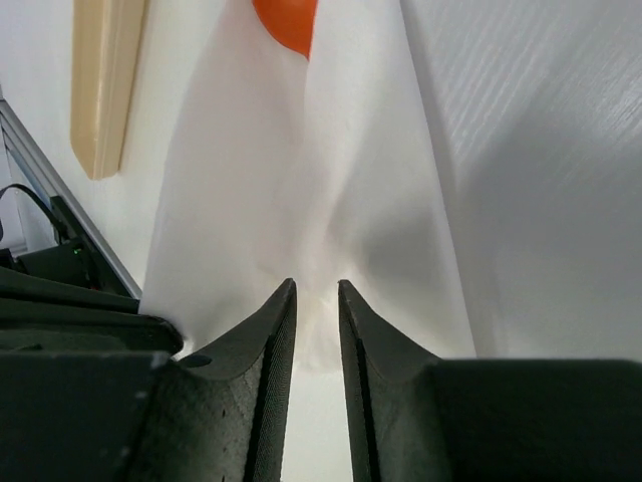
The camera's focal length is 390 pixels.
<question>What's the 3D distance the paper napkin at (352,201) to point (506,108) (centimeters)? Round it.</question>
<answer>7</answer>
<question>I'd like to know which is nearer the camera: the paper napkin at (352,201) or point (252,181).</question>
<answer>paper napkin at (352,201)</answer>
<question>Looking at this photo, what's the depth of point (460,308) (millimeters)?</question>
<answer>148</answer>
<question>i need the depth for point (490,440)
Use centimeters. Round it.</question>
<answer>3</answer>
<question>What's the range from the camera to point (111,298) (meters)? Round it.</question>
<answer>0.12</answer>
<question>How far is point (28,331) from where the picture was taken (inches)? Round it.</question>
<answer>4</answer>
